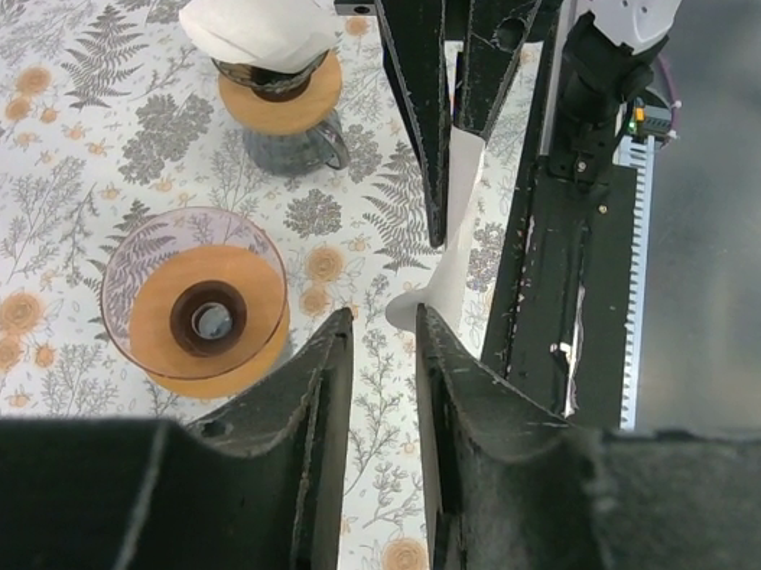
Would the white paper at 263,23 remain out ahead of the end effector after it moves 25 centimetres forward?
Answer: yes
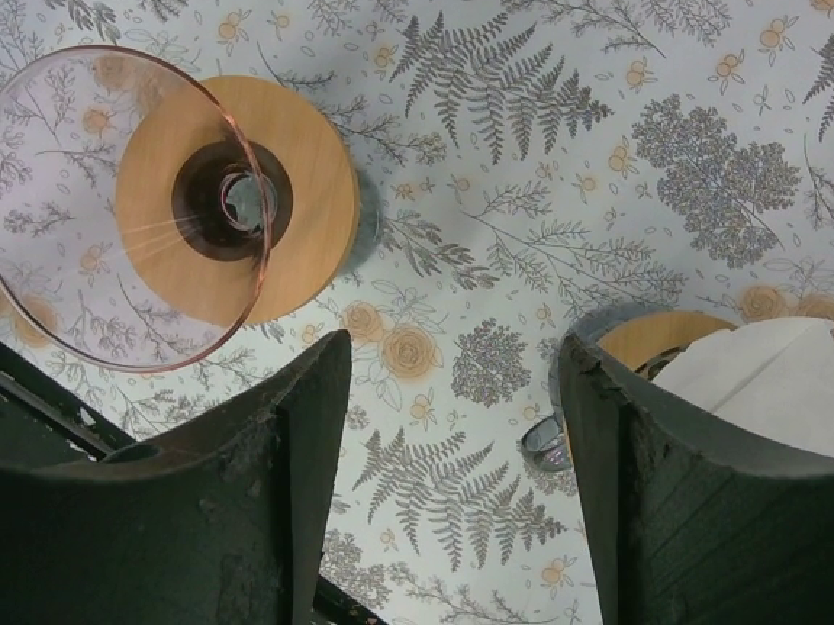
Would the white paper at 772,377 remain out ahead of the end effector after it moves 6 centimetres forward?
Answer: no
